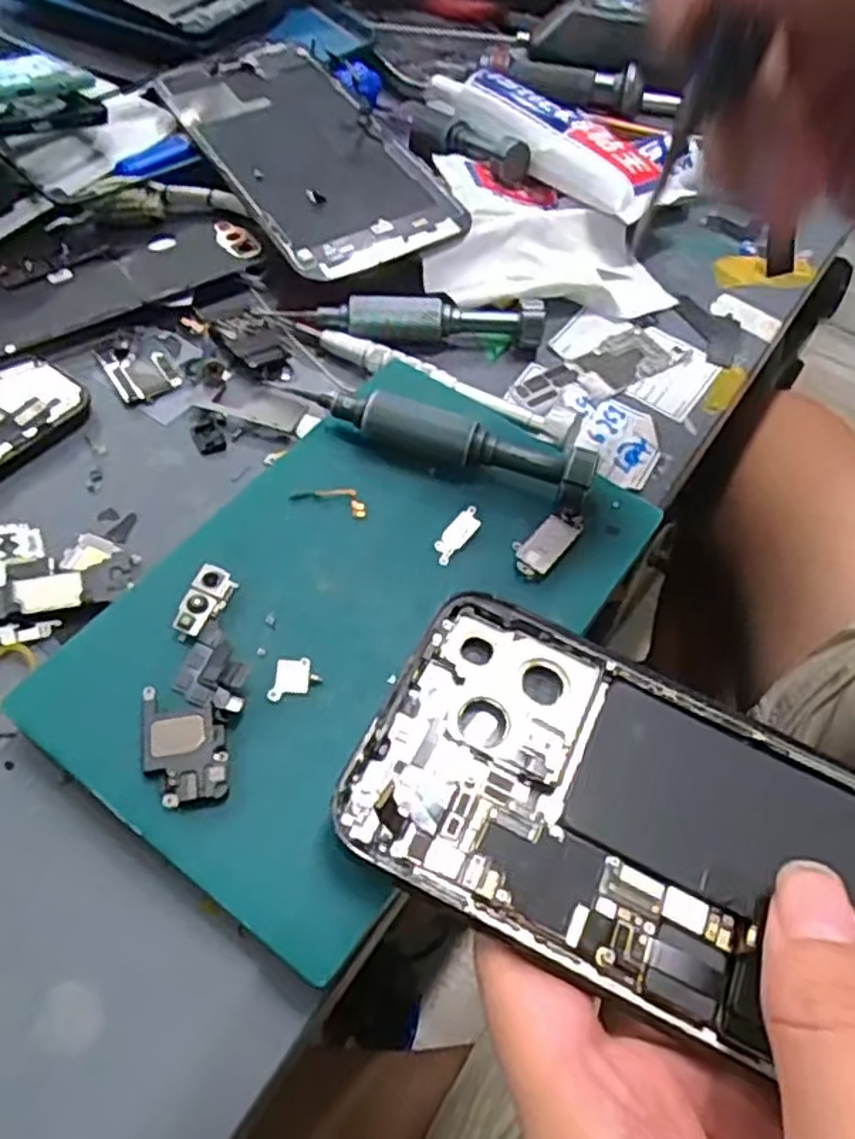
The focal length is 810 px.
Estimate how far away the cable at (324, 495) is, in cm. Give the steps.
Edge pixels: (291, 495), (367, 517)
Physical size across the line of sight ≈ 2.4 cm
Size in pixels = sqrt((367 - 291)^2 + (517 - 495)^2) = 79 px
Distance = focal length * physical size / size in pixels = 810 * 2.4 / 79 = 24.6 cm
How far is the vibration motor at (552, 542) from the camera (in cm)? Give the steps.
Edge pixels: (579, 517), (527, 578)
Physical size across the line of sight ≈ 2.4 cm
Size in pixels = sqrt((579 - 527)^2 + (578 - 517)^2) = 80 px
Distance = focal length * physical size / size in pixels = 810 * 2.4 / 80 = 24.3 cm
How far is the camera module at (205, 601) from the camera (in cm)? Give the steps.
Edge pixels: (223, 569), (182, 638)
Physical size across the line of sight ≈ 2.2 cm
Size in pixels = sqrt((223 - 182)^2 + (638 - 569)^2) = 80 px
Distance = focal length * physical size / size in pixels = 810 * 2.2 / 80 = 22.3 cm
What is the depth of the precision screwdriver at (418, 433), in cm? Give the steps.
Edge pixels: (279, 389), (593, 480)
Physical size across the line of sight ≈ 10.2 cm
Size in pixels = sqrt((593 - 279)^2 + (480 - 389)^2) = 327 px
Distance = focal length * physical size / size in pixels = 810 * 10.2 / 327 = 25.3 cm
